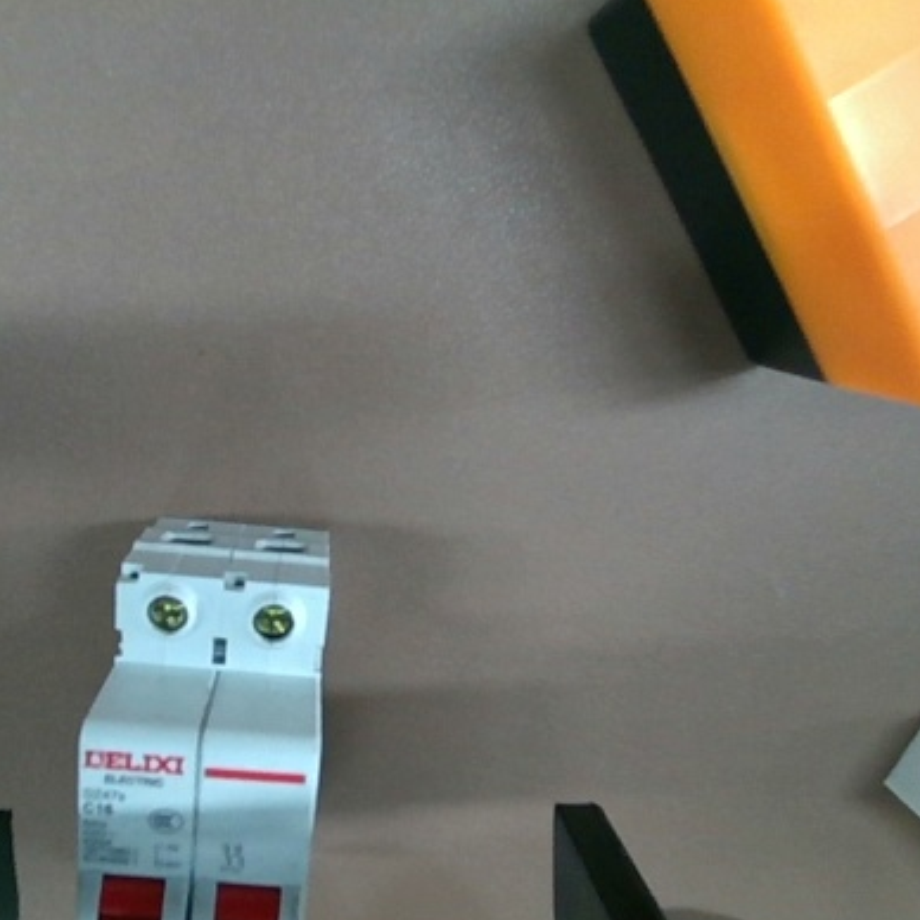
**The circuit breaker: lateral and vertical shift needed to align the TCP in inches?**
Left by 0 inches, up by 1 inch

